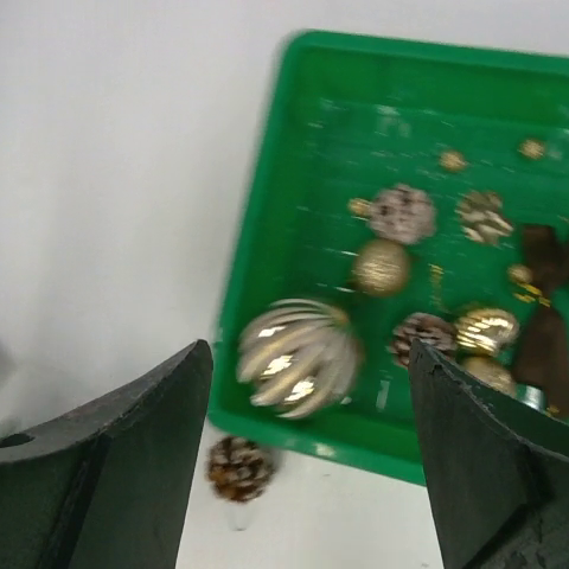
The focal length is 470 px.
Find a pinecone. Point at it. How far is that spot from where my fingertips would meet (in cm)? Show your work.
Where the fingertips would meet: pixel (310, 351), depth ~ 14.9 cm
Pinecone: pixel (240, 471), depth ~ 29.0 cm
Forward = object depth - fingertip depth = 29.0 - 14.9 = 14.1 cm
Right of the fingertips ~ -4.8 cm
Down from the fingertips ~ 9.4 cm
Straight-line distance = sqrt(forward**2 + right**2 + down**2) = sqrt(14.1**2 + (-4.8)**2 + 9.4**2) = 17.6 cm
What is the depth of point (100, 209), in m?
0.360
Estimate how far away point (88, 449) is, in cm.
6.9
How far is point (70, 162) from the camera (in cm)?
36.8
